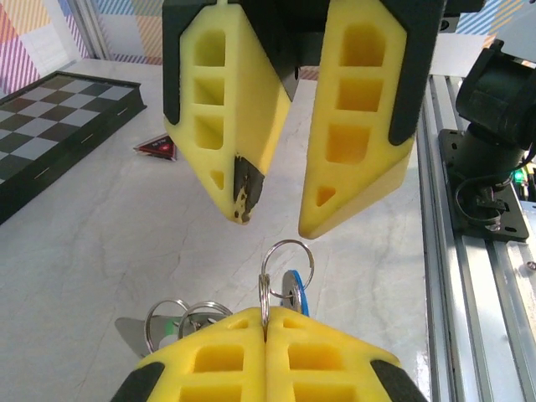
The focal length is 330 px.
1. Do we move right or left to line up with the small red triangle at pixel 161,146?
left
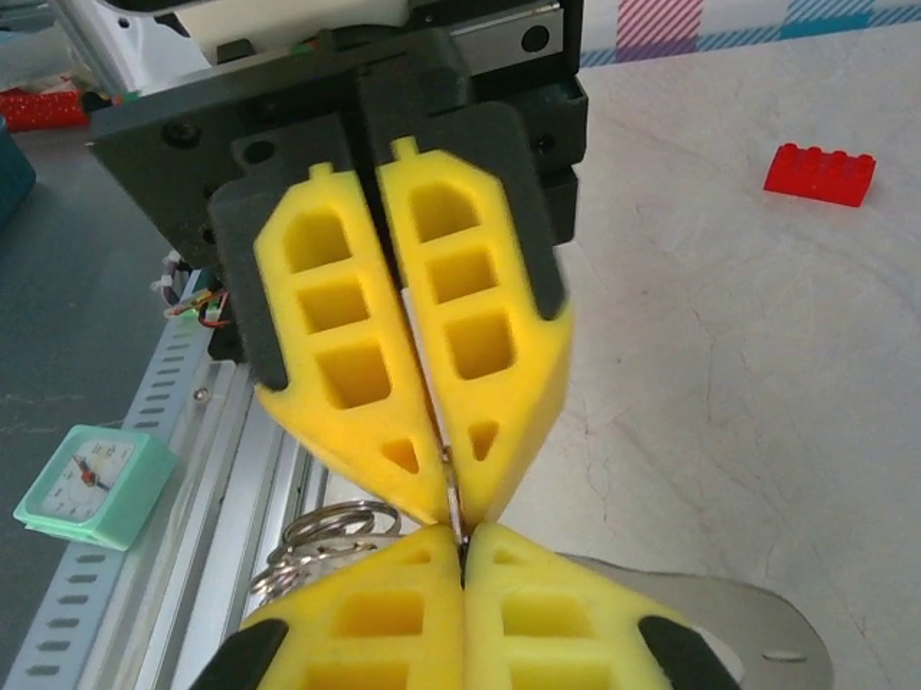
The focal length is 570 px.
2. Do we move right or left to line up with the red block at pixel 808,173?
right
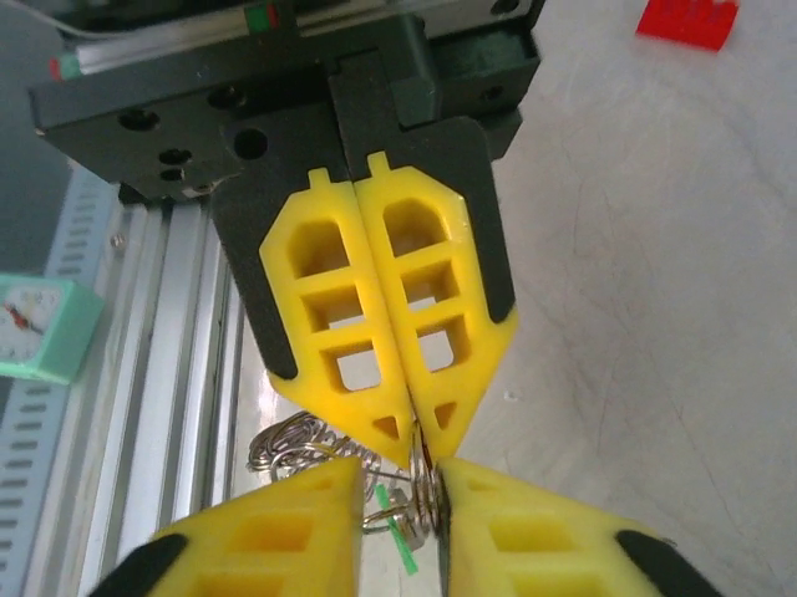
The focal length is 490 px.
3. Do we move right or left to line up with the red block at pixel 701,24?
right
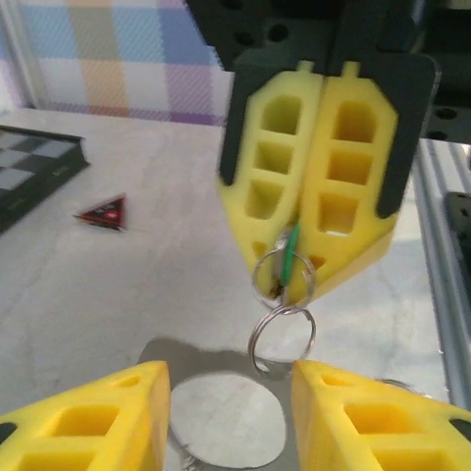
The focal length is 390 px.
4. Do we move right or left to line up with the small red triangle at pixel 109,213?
left
